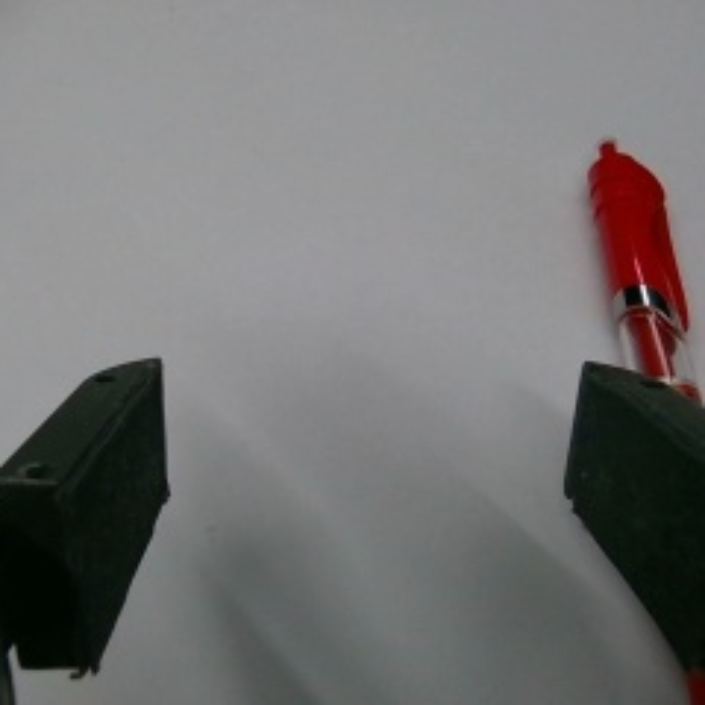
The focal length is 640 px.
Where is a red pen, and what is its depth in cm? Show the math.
Pixel: (627, 195)
Endpoints: (610, 279), (676, 265)
Apparent size = √((676 - 610)² + (279 - 265)²) = 67 px
Actual size ≈ 1.5 cm
Depth = focal length · actual size / apparent size = 640 · 1.5 / 67 = 14.3 cm
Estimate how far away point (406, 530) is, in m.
0.113
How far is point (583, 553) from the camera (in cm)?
10.8
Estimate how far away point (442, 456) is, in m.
0.121
